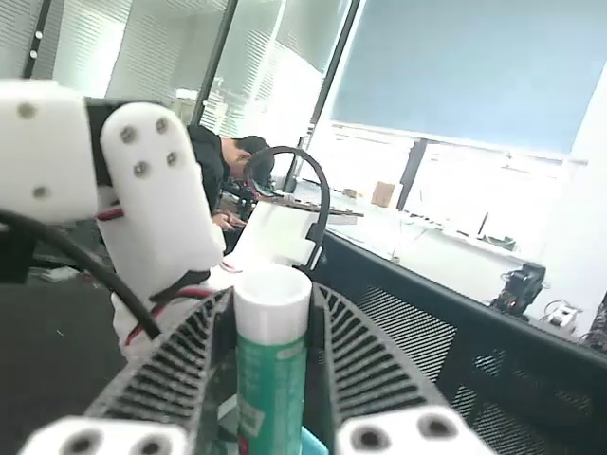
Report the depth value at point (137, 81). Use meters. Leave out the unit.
2.61
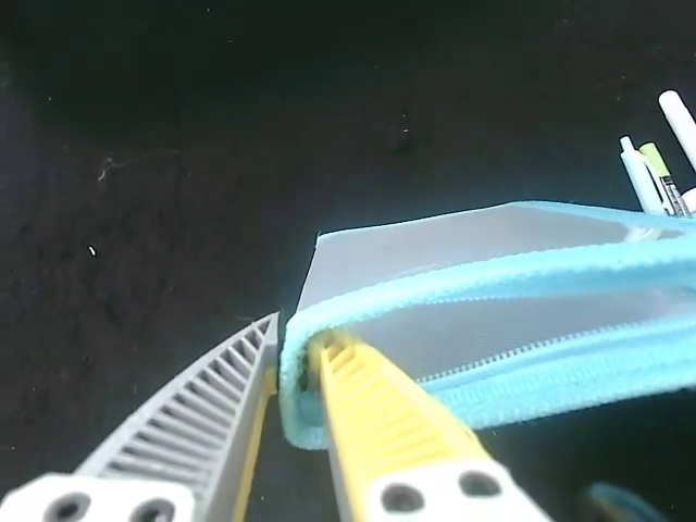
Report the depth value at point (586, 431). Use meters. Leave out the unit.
0.26
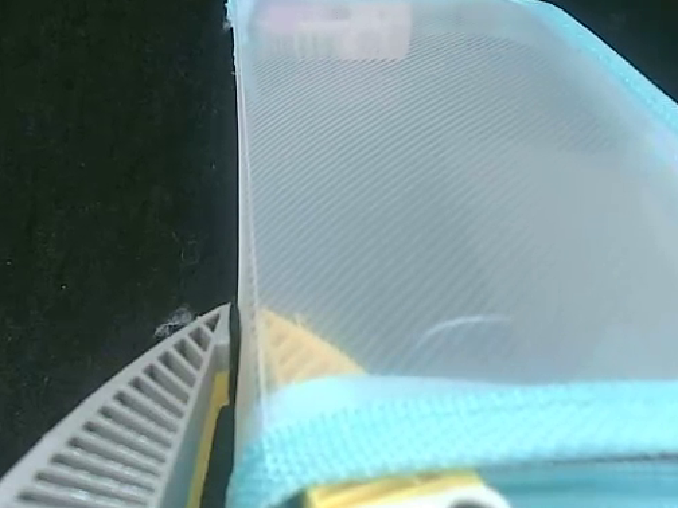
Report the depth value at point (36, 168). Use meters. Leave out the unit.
0.23
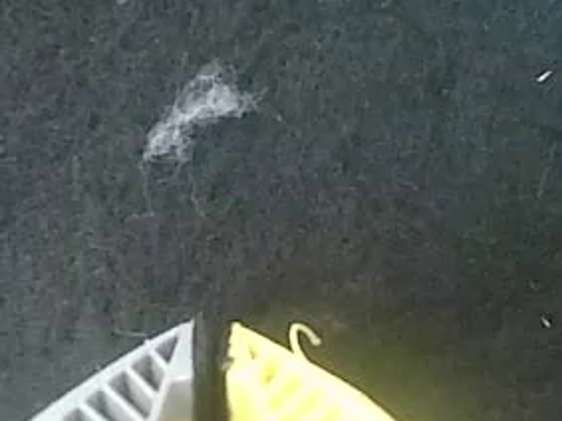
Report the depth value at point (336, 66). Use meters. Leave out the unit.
0.15
